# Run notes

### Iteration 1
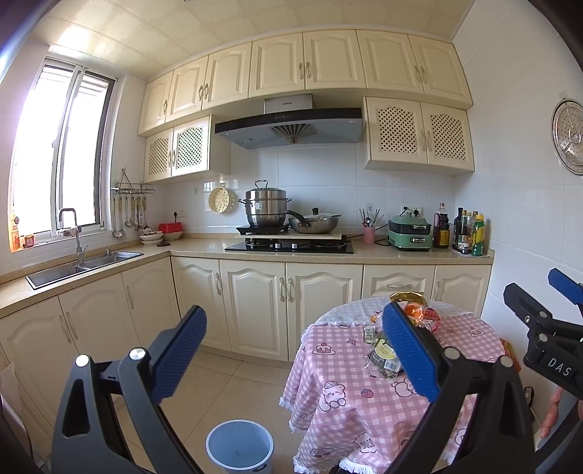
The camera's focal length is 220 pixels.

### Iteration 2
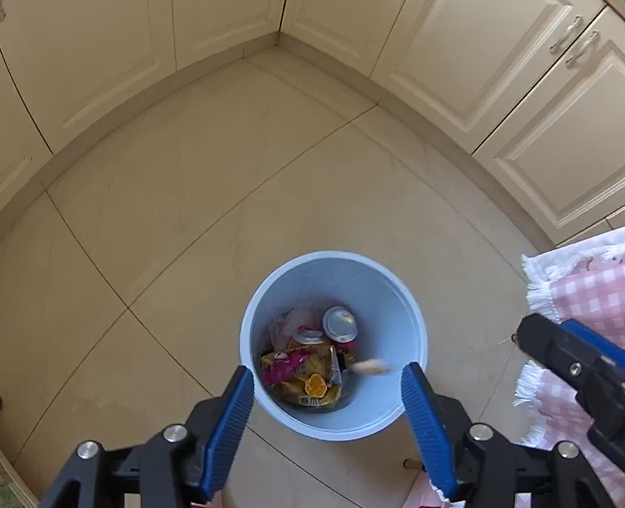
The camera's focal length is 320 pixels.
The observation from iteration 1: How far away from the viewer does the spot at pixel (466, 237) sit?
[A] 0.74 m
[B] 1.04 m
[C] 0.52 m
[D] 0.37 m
B
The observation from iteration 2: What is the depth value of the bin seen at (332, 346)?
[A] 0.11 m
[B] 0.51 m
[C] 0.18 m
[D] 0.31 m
B
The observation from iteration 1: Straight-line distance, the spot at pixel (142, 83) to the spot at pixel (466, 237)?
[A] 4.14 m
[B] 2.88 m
B
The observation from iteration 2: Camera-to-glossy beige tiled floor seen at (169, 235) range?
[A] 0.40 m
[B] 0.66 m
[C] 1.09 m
B
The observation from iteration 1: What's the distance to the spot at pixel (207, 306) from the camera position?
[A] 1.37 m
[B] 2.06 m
A
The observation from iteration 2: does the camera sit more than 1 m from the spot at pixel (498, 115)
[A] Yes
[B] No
B
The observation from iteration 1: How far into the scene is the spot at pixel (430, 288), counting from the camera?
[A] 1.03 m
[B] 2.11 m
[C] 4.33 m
A
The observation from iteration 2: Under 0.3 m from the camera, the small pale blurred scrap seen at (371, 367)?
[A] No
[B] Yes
A
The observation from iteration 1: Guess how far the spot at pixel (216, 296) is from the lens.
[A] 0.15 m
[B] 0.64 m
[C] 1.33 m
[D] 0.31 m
C
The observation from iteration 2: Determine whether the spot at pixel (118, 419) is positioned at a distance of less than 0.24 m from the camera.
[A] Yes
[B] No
B
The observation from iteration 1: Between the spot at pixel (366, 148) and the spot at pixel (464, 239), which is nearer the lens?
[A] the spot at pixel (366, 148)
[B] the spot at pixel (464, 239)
B
